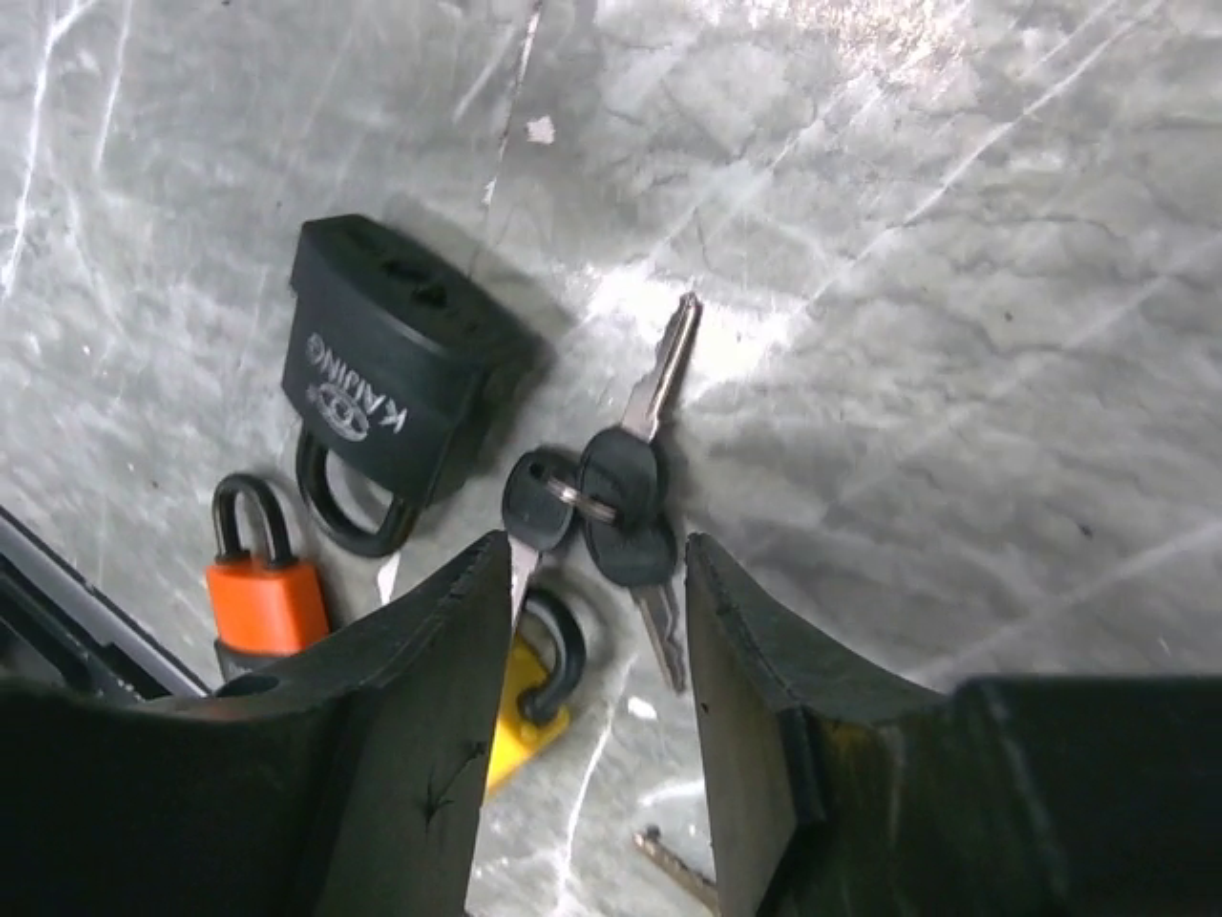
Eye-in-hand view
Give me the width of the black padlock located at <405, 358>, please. Maybe 5.2 cm.
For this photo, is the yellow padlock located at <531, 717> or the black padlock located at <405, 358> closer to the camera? the black padlock
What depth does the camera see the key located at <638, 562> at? The key located at <638, 562> sits about 17.3 cm away.
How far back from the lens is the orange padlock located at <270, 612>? Estimated at 23.2 cm.
